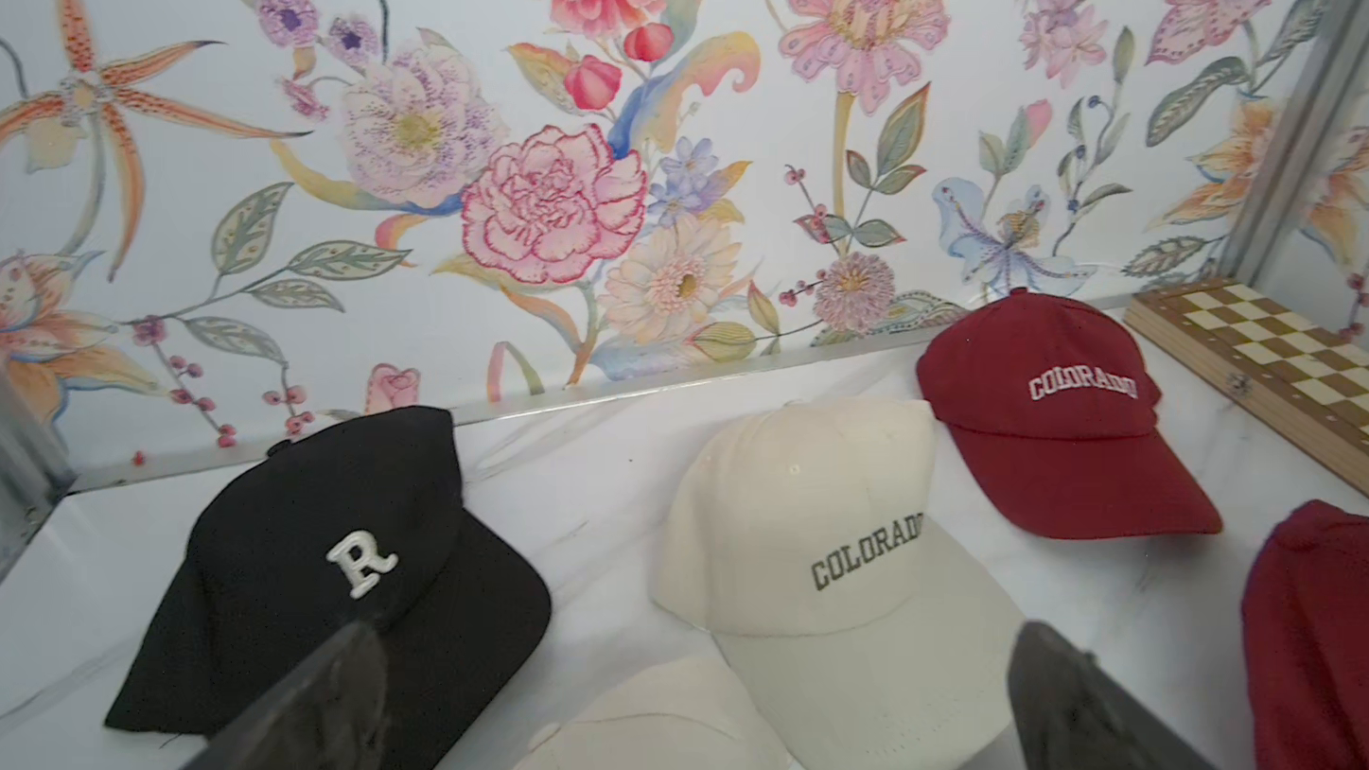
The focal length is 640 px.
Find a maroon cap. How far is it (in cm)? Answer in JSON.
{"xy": [1044, 396], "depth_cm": 47.9}
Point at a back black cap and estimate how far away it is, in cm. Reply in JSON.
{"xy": [339, 534], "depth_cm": 37.0}
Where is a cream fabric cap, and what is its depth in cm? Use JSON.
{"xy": [862, 625], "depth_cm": 37.3}
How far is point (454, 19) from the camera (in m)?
0.457
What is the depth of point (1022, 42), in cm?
57.1
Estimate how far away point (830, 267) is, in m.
0.635
